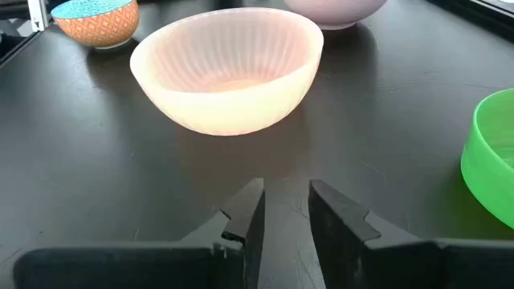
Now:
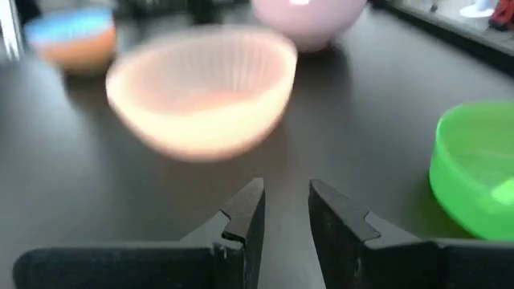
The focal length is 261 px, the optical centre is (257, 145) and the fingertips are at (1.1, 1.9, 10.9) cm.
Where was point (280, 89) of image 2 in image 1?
[305, 71]
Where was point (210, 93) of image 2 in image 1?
[233, 74]
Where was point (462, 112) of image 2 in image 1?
[506, 98]
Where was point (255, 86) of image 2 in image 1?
[278, 68]
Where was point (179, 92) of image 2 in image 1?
[203, 71]
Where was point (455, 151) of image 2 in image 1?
[492, 140]
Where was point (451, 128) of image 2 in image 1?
[491, 114]
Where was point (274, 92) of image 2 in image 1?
[298, 75]
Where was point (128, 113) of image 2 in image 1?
[151, 92]
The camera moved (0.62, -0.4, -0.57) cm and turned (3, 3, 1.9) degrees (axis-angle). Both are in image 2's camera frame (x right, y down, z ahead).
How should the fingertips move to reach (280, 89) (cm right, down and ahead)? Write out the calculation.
Same point in image 1: (305, 71)
Lens distortion: small
Without the rotation = (305, 71) rotated by (-3, -3, -1.9) degrees = (288, 85)
Disparity in x = 288 - 280 = 8 px, too small to triangulate
Depth by eye: about 22.0 cm
Right of the camera = (x - centre x) * depth / focal length = (280 - 257) * 22.0 / 261 = 1.9 cm
Down from the camera = (y - centre y) * depth / focal length = (89 - 145) * 22.0 / 261 = -4.7 cm
Offset = (right, down, depth) - fingertips = (1.9, -4.7, 22.0) - (1.1, 1.9, 10.9) = (0.8, -6.6, 11.1) cm
Would the fingertips close on that exact spot? no
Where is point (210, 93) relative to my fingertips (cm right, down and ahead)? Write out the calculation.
Same point in image 1: (233, 74)
Lens distortion: small
Without the rotation = (233, 74) rotated by (-3, -3, -1.9) degrees = (217, 89)
Disparity in x = 217 - 210 = 7 px, too small to triangulate
Depth by eye: about 32.4 cm
Right of the camera = (x - centre x) * depth / focal length = (210 - 257) * 32.4 / 261 = -5.8 cm
Down from the camera = (y - centre y) * depth / focal length = (93 - 145) * 32.4 / 261 = -6.5 cm
Offset = (right, down, depth) - fingertips = (-5.8, -6.5, 32.4) - (1.1, 1.9, 10.9) = (-6.9, -8.4, 21.5) cm
Would the fingertips close on that exact spot? no
